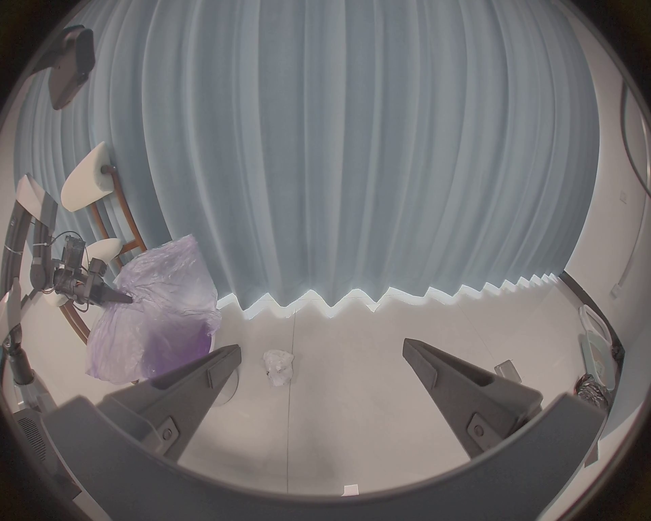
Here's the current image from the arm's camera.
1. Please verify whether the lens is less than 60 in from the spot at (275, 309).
Yep.
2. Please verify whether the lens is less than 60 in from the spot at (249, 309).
Yep.
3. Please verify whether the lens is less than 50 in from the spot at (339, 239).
Yep.
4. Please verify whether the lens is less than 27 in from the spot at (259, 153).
Yep.
